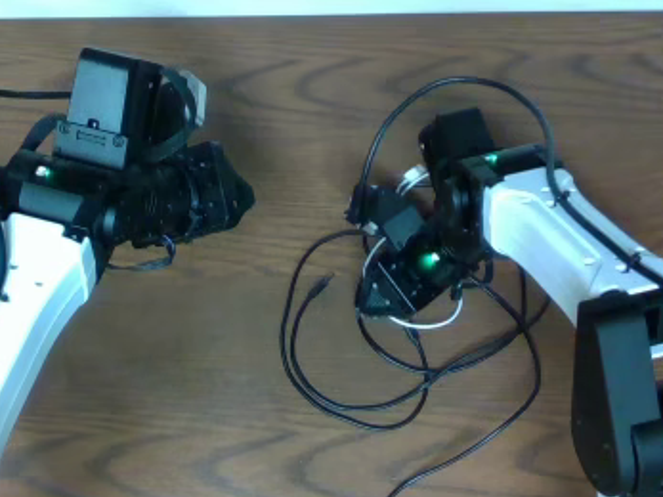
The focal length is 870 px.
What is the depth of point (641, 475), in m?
0.516
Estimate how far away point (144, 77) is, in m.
0.589
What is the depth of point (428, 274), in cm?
81.9
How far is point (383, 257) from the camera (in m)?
0.831
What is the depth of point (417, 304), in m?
0.827
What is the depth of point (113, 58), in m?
0.567
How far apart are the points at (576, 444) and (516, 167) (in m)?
0.228
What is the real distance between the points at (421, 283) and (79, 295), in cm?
40.5
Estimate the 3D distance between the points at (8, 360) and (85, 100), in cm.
19.8
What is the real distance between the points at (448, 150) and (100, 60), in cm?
34.5
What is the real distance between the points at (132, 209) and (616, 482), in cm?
34.6
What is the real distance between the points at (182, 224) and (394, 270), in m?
0.245
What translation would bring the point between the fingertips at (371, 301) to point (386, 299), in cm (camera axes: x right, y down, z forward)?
1.7, -0.2, 0.2
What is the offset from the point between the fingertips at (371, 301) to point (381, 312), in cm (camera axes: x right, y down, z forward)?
0.4, 1.3, -3.6
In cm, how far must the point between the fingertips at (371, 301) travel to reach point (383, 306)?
4.2
